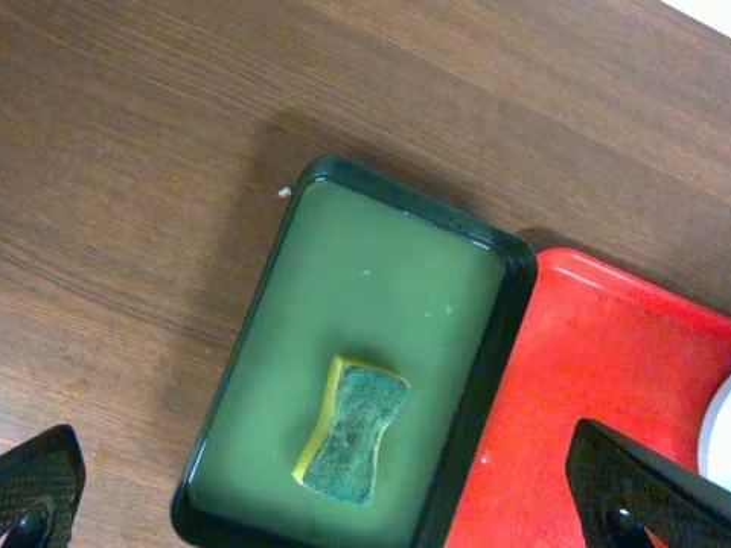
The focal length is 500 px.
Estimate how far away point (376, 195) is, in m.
0.370
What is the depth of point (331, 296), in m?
0.368
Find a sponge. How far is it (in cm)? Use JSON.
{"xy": [366, 393], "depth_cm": 34.4}
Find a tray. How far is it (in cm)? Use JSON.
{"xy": [626, 356], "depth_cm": 41.4}
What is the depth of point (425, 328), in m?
0.381
